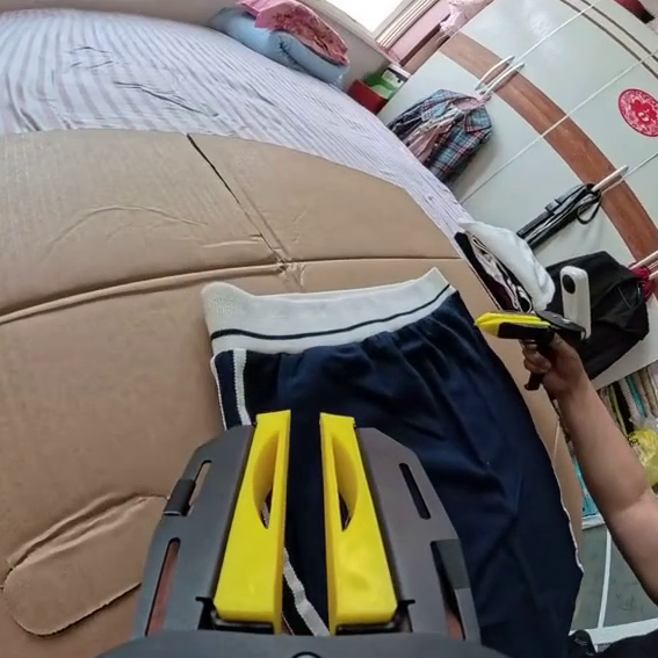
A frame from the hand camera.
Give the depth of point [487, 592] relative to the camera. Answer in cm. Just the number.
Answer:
25.6
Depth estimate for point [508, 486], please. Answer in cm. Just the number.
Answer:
39.2
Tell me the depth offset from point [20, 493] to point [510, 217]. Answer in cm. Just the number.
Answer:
197.6
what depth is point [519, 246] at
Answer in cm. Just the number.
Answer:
104.8
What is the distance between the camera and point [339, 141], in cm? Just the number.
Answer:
96.1
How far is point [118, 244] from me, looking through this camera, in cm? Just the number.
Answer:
24.1
